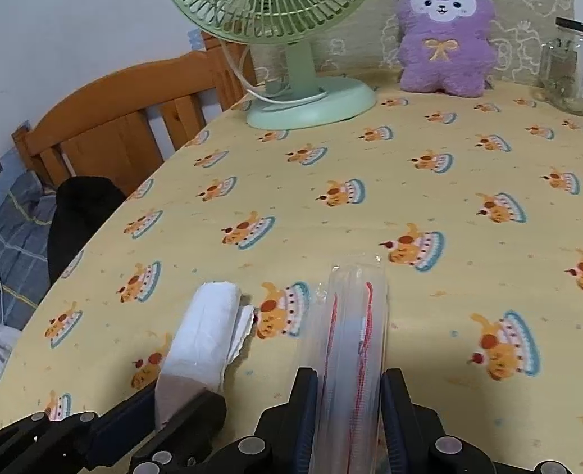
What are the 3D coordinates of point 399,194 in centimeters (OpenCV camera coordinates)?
(7.8, -3.3, 24.5)

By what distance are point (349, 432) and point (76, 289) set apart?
251mm

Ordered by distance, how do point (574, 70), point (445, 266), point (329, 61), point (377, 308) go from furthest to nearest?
point (329, 61) → point (574, 70) → point (445, 266) → point (377, 308)

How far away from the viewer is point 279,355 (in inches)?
6.38

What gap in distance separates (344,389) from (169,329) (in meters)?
0.12

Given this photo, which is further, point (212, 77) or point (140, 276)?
point (212, 77)

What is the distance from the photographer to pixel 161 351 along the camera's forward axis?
0.593 ft

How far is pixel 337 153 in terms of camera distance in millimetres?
315

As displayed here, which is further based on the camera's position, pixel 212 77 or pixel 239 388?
pixel 212 77

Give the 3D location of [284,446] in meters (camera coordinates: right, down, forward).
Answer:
(-0.003, 0.050, 0.073)

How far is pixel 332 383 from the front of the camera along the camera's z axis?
0.363ft

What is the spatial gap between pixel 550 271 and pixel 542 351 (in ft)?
0.19

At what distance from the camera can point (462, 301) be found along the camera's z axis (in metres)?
0.16

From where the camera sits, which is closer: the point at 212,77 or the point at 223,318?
the point at 223,318

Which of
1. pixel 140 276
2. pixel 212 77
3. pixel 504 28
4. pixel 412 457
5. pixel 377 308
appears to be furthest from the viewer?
pixel 212 77

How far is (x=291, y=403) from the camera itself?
92 mm

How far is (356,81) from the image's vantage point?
44.7cm

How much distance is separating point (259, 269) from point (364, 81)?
406 mm

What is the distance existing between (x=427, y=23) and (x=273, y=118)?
0.805 feet

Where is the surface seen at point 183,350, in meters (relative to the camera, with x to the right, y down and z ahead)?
(-0.050, 0.049, 0.145)

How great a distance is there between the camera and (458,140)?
0.985 feet

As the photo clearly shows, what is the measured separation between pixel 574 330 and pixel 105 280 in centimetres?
31.7

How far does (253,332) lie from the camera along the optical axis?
0.579ft
